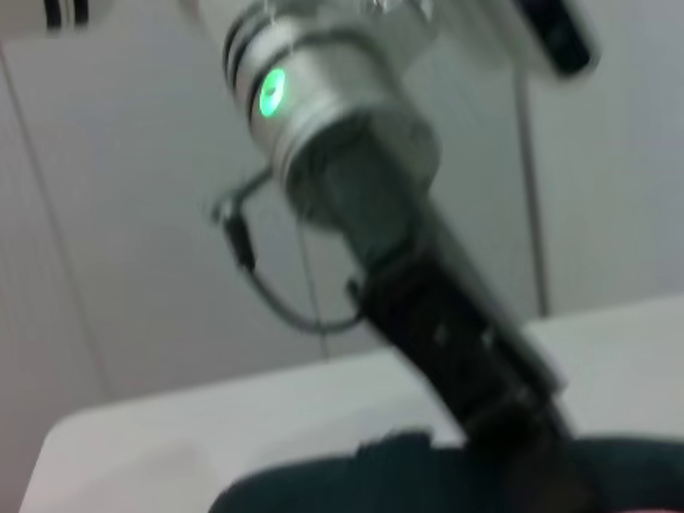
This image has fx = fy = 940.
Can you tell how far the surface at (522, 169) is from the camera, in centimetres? 146.1 cm
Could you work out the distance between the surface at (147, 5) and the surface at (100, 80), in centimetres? 13.1 cm
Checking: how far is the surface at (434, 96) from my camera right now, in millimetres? 1401 mm
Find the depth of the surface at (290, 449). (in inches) 23.9 in
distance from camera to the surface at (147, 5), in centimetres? 132.4 cm
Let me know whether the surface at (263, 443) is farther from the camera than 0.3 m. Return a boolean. true
